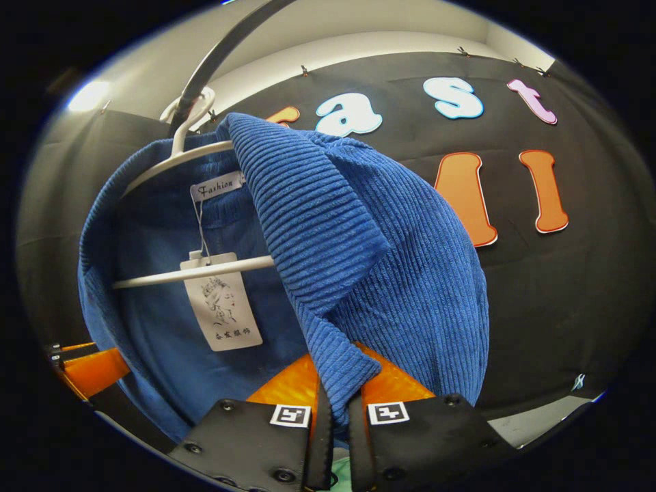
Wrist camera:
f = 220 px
depth to the point at (288, 126) ... 0.701 m
the point at (167, 343) depth ... 0.156 m
the point at (321, 333) camera distance ... 0.091 m
the point at (424, 333) → the point at (288, 126) length ... 0.845 m
proximity winner the point at (424, 333) vs the point at (284, 244) ... The point at (284, 244)
which farther the point at (422, 359) vs the point at (270, 353) ... The point at (270, 353)
the point at (270, 353)–the point at (321, 333) distance ... 0.131 m
